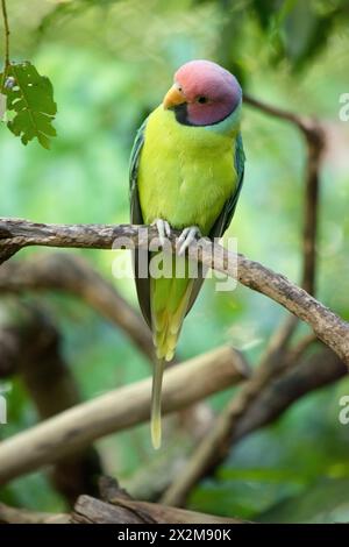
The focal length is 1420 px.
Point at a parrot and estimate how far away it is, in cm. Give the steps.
Position in the image: (185, 192)
Edges: (154, 447), (203, 59)
Size in pixels = sqrt((203 - 154)^2 + (447 - 59)^2) = 391 px
Real size ≈ 30.0 cm
Distance from the camera = focal length * real size / size in pixels = 1420 * 30.0 / 391 = 109.0 cm
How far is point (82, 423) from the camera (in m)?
1.19
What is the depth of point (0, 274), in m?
1.36
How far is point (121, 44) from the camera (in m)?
1.30
